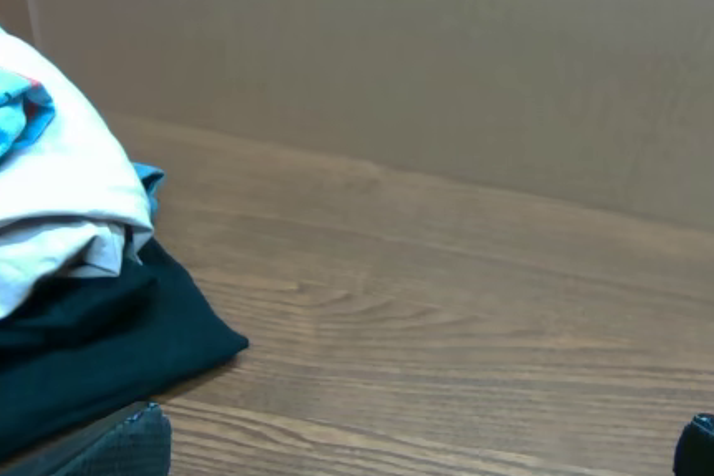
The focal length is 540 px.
To reach the cream-white garment seen at (45,219), the hand has to go left.
